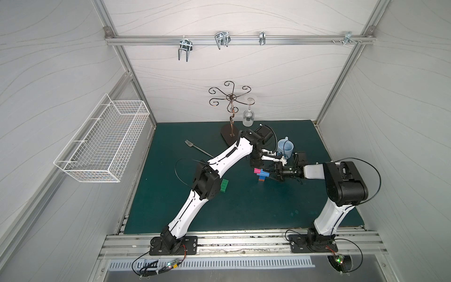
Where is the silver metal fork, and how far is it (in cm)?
(189, 143), 113.3 cm
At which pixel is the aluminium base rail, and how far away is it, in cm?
(351, 241), 68.1 cm
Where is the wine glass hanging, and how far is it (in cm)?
(248, 117), 100.3 cm
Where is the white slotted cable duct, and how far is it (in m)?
(143, 264), 0.717 m
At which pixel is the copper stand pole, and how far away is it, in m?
(231, 98), 0.916 m
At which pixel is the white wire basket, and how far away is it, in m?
(102, 147), 0.699 m
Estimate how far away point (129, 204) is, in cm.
90.1
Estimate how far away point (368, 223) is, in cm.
83.7
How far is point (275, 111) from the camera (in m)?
1.176
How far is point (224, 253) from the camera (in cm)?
73.6
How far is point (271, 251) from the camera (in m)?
0.748
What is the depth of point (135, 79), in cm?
98.0
